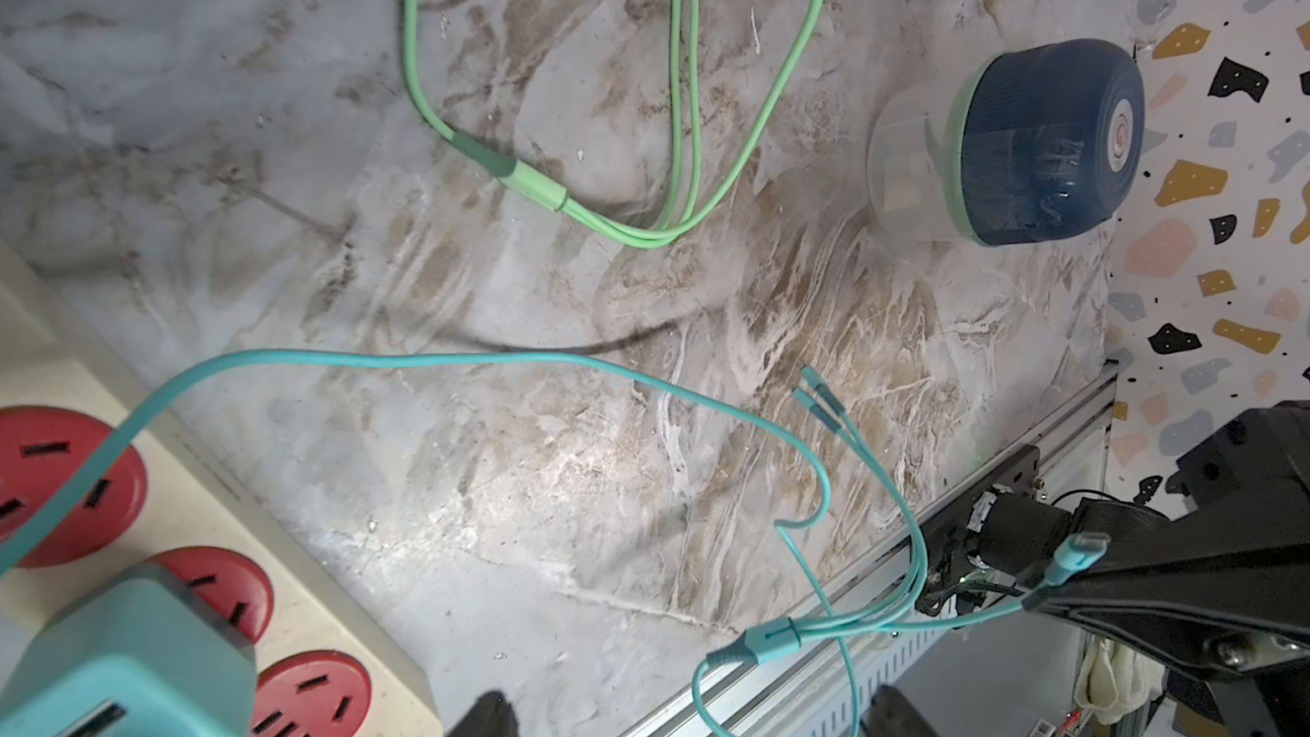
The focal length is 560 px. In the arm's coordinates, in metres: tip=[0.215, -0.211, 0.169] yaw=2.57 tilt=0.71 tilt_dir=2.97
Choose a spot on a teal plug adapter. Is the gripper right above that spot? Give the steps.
Teal plug adapter: pixel (119, 721)
Spot straight below the gripper: (438, 468)
Error right in the image ~ -0.081 m
Error up in the image ~ -0.013 m
Image right, in the arm's axes = (cos(yaw), sin(yaw)) = (cos(2.57), sin(2.57)) = (-0.841, 0.541)
Image up, in the arm's axes = (-sin(yaw), cos(yaw)) = (-0.541, -0.841)
Move = error right * image right + error up * image up = -0.081 * (-0.841, 0.541) + (-0.013) * (-0.541, -0.841) = (0.075, -0.033) m
Goal = tip + move = (0.215, -0.211) + (0.075, -0.033) = (0.290, -0.244) m
Distance to move = sqrt(0.075**2 + (-0.033)**2) = 0.082 m
Lined up (within 0.02 m)? 0.082 >= 0.02, so no
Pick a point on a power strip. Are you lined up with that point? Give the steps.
Power strip: pixel (36, 359)
Spot straight below the gripper: (438, 468)
Error right in the image ~ -0.090 m
Error up in the image ~ 0.051 m
Image right, in the arm's axes = (cos(yaw), sin(yaw)) = (cos(2.57), sin(2.57)) = (-0.841, 0.541)
Image up, in the arm's axes = (-sin(yaw), cos(yaw)) = (-0.541, -0.841)
Move = error right * image right + error up * image up = -0.090 * (-0.841, 0.541) + 0.051 * (-0.541, -0.841) = (0.048, -0.092) m
Goal = tip + move = (0.215, -0.211) + (0.048, -0.092) = (0.263, -0.303) m
Distance to move = sqrt(0.048**2 + (-0.092)**2) = 0.104 m
Lined up (within 0.02 m)? 0.104 >= 0.02, so no
